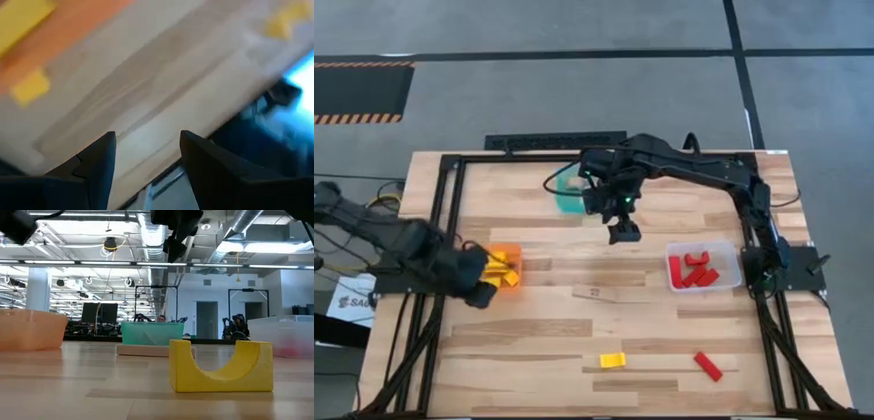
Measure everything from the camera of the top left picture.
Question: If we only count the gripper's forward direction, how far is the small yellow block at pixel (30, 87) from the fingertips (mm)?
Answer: ~91mm

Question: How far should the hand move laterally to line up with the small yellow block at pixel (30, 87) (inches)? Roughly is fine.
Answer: Left 4in

